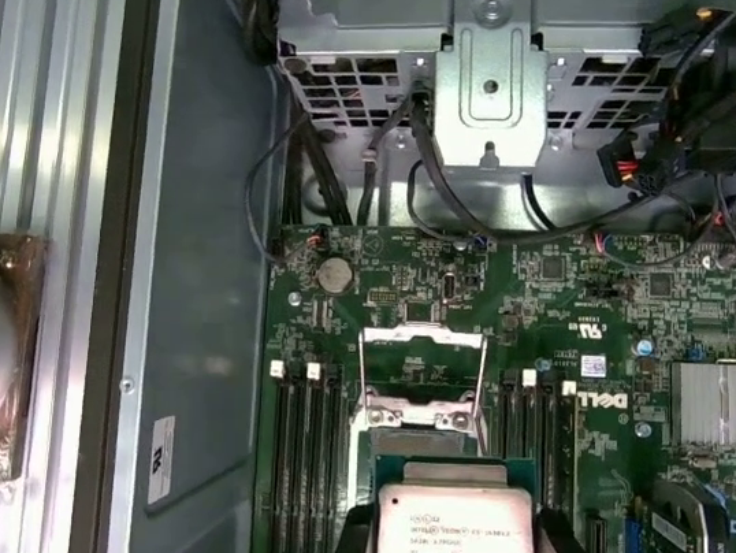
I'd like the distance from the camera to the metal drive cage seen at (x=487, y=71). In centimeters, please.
The distance between the lens and the metal drive cage seen at (x=487, y=71) is 23.7 centimeters.
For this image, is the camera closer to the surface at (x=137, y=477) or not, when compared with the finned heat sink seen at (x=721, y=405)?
yes
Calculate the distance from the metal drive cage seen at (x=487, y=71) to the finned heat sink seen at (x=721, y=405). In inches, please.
The Euclidean distance from the metal drive cage seen at (x=487, y=71) to the finned heat sink seen at (x=721, y=405) measures 8.1 inches.
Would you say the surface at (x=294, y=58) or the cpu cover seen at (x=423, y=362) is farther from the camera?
Comparing the surface at (x=294, y=58) with the cpu cover seen at (x=423, y=362), the object at greater depth is the cpu cover seen at (x=423, y=362).
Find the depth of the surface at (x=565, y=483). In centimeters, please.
The camera sees the surface at (x=565, y=483) at a depth of 28.3 centimeters.
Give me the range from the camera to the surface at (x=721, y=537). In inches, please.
The depth of the surface at (x=721, y=537) is 8.5 inches.
